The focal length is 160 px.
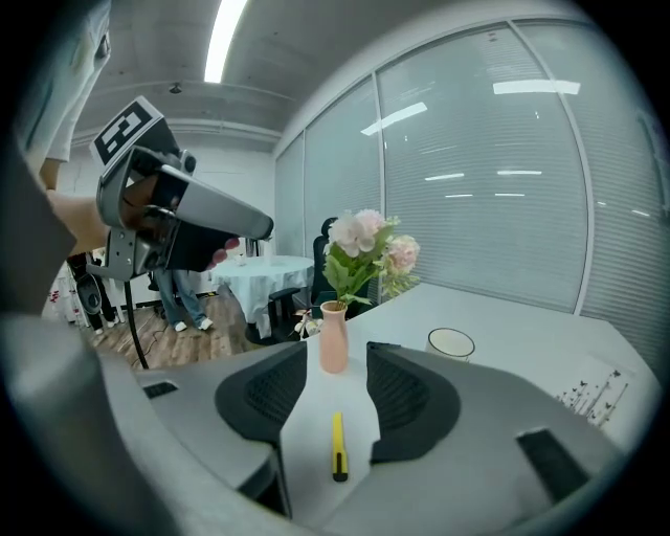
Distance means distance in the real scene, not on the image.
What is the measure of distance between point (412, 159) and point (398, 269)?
3.088 ft

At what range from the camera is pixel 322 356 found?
0.881 ft

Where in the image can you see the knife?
(339,446)

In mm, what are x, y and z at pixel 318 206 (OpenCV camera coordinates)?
(-169, -600, 1553)

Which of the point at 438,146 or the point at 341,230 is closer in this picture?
the point at 341,230

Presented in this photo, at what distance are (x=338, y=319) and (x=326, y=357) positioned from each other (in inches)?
3.19

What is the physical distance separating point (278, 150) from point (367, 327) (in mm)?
3043

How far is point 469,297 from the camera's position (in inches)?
22.82

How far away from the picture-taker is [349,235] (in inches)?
7.55

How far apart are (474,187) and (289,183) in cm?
214.9

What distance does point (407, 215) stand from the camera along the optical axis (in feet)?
2.816

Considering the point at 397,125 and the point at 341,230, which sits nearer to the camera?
the point at 341,230

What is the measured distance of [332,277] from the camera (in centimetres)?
23.8

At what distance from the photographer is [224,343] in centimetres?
130.0

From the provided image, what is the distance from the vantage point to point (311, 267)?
1.357 metres

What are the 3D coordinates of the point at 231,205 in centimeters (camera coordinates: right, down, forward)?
(-7.7, -4.5, 10.2)

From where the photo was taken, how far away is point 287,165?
207.3 cm

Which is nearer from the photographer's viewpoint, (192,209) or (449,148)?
(192,209)
